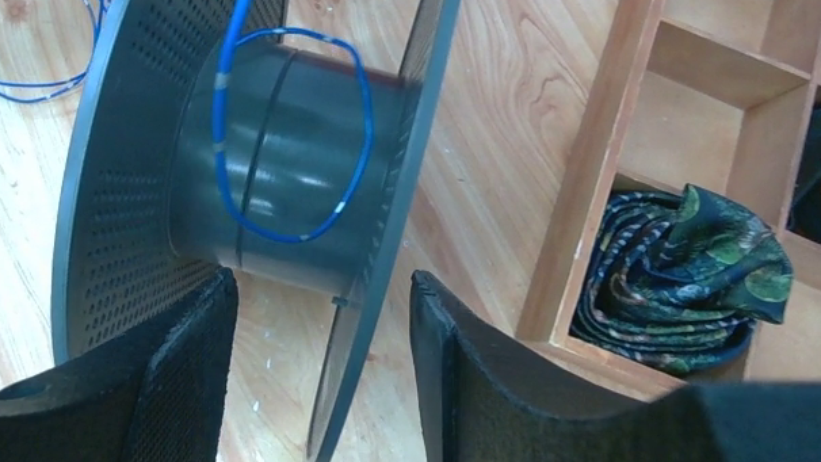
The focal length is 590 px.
[request] If the gripper closed right now aiming at the grey spool at pixel 148,233, on which side of the gripper, from the camera's view, would the grey spool at pixel 148,233 be left behind, left or right?
[reply] Left.
[request] Suppose the picture were reflected as in a mirror. Where would the grey spool at pixel 148,233 sit relative to the gripper, left or right?
[reply] Right.
[request] Gust hitting the wooden tray at pixel 770,22 on its centre-facing side: would it move left or right in the photo?
[reply] Right.
